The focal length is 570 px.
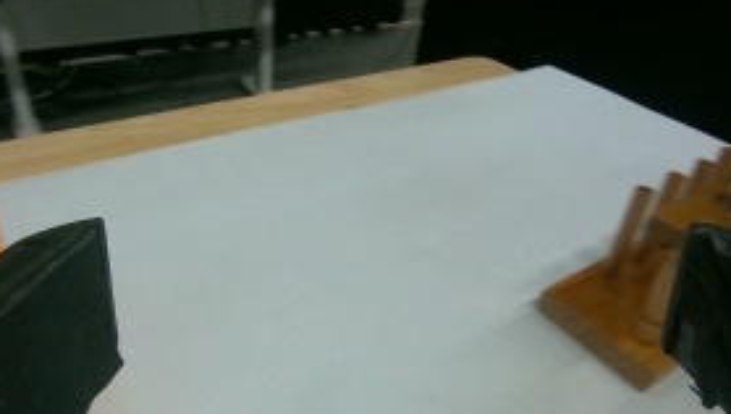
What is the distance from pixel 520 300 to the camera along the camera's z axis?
32.6 cm

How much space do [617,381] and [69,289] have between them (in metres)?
0.277

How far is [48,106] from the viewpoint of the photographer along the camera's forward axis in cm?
177.1

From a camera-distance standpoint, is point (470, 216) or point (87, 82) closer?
point (470, 216)

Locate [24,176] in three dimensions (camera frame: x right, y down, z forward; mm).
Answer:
(-247, -22, 399)

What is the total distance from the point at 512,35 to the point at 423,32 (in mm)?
341

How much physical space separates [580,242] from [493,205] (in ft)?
0.202

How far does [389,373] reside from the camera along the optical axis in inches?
10.63

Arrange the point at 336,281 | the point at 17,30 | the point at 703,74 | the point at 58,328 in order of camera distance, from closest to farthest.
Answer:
the point at 58,328 → the point at 336,281 → the point at 703,74 → the point at 17,30

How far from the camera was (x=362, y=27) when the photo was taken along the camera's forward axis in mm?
2653

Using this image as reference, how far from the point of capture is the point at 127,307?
11.18 inches

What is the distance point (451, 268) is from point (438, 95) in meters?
0.262

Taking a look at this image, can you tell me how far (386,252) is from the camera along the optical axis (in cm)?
34.7

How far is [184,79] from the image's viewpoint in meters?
2.044

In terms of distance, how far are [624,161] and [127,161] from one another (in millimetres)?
396

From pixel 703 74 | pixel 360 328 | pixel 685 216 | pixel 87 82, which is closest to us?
pixel 685 216

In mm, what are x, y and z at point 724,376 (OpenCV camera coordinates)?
(48, 23, 77)

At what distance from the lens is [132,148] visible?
0.450 meters

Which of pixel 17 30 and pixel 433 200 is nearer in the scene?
pixel 433 200

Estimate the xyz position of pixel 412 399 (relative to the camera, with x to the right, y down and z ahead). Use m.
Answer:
(0.021, 0.088, 0.259)

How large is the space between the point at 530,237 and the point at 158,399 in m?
0.250

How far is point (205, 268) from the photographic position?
12.43 inches

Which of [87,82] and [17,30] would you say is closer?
[17,30]
